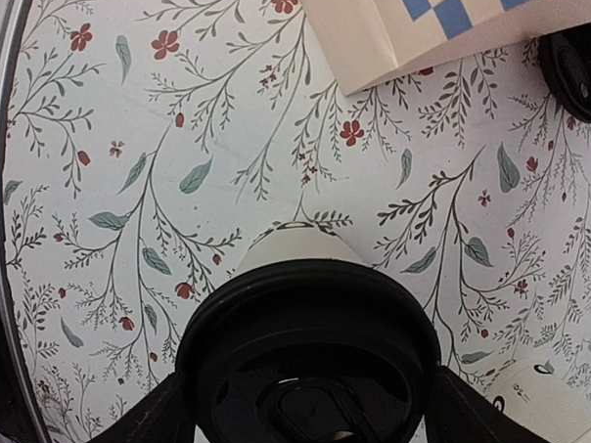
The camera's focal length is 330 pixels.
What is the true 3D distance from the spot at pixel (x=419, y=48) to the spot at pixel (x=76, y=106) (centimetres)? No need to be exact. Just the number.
20

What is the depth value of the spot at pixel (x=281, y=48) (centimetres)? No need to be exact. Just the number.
17

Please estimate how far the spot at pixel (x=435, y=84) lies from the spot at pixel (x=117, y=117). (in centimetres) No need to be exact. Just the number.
20

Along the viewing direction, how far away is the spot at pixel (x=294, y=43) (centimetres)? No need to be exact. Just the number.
17

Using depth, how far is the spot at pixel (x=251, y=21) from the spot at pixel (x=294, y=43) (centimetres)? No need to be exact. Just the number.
3

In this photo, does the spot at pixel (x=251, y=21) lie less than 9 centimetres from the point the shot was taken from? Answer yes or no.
no

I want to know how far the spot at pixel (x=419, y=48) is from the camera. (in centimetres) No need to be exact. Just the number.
8

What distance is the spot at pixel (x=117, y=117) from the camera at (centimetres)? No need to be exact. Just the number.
18

